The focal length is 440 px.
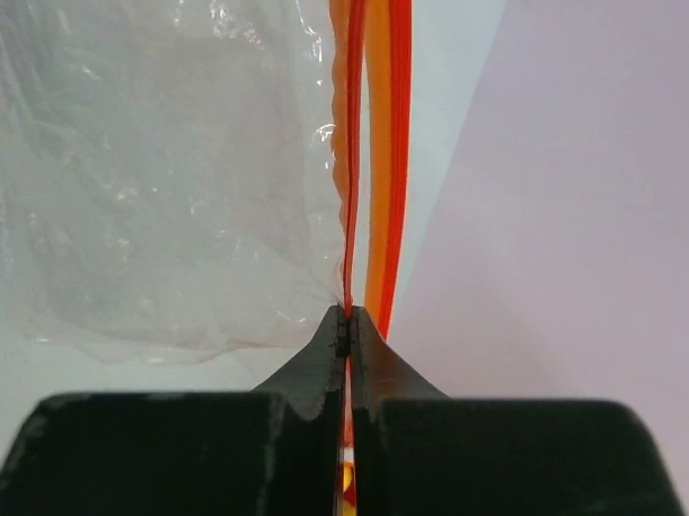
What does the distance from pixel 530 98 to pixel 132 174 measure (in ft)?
2.126

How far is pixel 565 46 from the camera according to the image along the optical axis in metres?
0.704

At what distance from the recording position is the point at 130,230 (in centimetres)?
32.3

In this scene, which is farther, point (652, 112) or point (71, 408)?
point (652, 112)

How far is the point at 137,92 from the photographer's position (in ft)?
0.968

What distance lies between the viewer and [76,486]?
0.099 feet

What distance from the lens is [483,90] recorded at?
30.01 inches

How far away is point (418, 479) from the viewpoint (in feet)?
0.098

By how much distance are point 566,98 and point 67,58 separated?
69.1 centimetres

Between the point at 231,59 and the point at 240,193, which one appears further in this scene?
the point at 240,193

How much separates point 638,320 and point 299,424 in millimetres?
709

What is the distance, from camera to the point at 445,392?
0.733 meters

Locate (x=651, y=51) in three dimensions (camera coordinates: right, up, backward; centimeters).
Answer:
(45.6, 30.8, -64.2)

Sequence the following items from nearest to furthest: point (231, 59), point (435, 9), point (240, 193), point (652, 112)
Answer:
point (231, 59)
point (240, 193)
point (435, 9)
point (652, 112)

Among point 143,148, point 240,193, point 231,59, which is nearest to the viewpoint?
point 143,148

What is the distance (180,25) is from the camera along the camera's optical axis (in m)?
0.305

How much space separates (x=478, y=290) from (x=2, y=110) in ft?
2.130

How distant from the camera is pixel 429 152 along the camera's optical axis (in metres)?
0.678

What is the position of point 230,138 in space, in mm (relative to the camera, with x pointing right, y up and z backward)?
(-96, 102, -374)

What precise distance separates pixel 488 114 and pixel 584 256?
0.287 metres

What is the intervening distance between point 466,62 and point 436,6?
14.3 cm

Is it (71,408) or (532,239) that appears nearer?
(71,408)

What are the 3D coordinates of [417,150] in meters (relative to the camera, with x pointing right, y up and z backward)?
(0.107, 0.157, -0.642)
